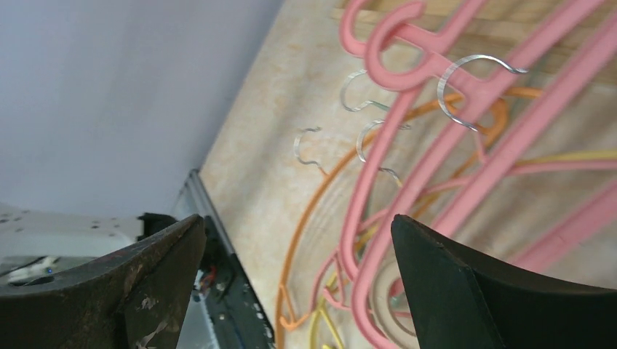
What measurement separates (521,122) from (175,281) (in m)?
0.227

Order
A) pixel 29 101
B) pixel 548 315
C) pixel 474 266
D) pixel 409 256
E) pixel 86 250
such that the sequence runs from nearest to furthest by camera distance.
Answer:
pixel 548 315, pixel 474 266, pixel 409 256, pixel 86 250, pixel 29 101

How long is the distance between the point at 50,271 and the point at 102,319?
1.774 ft

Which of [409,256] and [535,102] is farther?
[535,102]

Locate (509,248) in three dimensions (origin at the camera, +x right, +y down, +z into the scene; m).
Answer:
(0.165, 0.059, 0.256)

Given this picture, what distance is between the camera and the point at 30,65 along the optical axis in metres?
0.600

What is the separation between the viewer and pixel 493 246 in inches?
10.46

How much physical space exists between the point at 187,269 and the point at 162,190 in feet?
2.614

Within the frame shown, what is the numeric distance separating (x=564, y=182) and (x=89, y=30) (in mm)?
794

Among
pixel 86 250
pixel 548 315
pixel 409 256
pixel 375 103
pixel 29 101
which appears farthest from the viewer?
pixel 29 101

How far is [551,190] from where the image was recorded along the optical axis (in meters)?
0.246

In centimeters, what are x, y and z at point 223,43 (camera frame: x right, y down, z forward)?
(-20.2, -31.6, 74.5)

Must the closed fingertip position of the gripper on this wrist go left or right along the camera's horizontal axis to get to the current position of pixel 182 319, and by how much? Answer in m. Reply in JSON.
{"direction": "left", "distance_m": 0.045}

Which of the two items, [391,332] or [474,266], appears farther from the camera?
[391,332]

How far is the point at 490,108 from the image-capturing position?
234 millimetres

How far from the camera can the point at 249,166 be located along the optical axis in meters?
0.625

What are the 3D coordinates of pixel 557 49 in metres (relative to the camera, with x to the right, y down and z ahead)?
(0.186, -0.095, 0.232)

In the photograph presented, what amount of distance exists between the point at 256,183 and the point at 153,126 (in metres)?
0.353

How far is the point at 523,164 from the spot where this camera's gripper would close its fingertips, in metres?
0.168

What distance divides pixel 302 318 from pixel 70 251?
36.0cm

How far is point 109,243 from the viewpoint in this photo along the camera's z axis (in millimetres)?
484

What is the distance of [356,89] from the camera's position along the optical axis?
453mm

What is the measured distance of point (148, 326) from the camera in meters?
0.093

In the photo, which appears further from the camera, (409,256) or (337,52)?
(337,52)

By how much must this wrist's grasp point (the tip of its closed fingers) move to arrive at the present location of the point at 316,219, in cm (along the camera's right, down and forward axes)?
(1.5, 3.9, 29.0)

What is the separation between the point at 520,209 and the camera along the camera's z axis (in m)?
0.258

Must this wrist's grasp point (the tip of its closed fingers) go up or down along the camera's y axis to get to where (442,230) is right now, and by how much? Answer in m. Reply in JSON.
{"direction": "down", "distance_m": 0.021}
